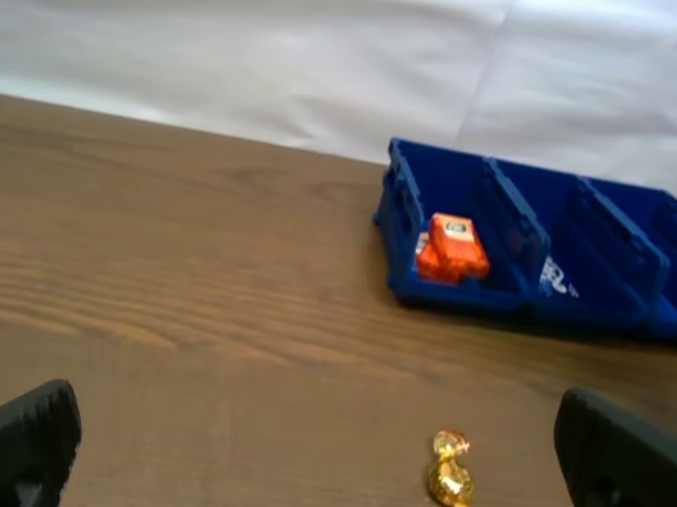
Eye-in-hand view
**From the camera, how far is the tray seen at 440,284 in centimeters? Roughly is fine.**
approximately 38 cm

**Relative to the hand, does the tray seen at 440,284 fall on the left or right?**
right

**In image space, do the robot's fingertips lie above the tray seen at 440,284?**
no

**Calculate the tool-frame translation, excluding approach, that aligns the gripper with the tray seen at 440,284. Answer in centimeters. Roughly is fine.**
9 cm right, 13 cm down

